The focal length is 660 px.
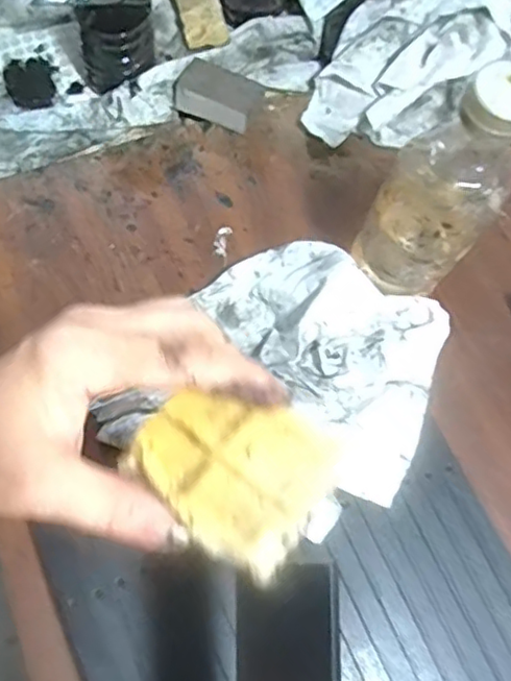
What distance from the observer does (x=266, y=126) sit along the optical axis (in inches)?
23.14

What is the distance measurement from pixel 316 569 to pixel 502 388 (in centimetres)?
20.8

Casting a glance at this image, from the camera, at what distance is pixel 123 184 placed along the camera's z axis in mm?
555

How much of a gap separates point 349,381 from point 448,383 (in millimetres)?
92

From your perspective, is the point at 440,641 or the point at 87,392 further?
the point at 440,641

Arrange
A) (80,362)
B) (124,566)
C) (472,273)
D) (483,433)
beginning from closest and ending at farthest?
(80,362) < (124,566) < (483,433) < (472,273)

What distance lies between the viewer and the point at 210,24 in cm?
60.8

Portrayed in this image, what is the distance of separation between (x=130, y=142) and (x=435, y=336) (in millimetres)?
303

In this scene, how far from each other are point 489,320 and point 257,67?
0.309m

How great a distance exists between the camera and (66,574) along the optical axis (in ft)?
1.333

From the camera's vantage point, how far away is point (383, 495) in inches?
17.02

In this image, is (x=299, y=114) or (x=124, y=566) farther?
(x=299, y=114)

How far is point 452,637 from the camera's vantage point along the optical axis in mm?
413

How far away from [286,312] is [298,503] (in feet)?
0.934

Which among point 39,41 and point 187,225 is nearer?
point 187,225

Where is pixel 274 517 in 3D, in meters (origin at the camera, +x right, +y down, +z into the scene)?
(0.007, 0.062, 0.226)

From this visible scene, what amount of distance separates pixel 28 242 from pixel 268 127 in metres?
0.229

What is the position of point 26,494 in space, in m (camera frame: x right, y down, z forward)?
(-0.079, 0.053, 0.220)

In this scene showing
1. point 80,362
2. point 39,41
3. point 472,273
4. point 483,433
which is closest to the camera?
point 80,362

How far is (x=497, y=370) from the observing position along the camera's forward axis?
0.515 meters

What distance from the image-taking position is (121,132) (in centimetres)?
58.2

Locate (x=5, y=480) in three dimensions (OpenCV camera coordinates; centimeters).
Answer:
(-8.6, 4.8, 22.0)

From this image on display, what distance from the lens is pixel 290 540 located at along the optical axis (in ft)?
0.755
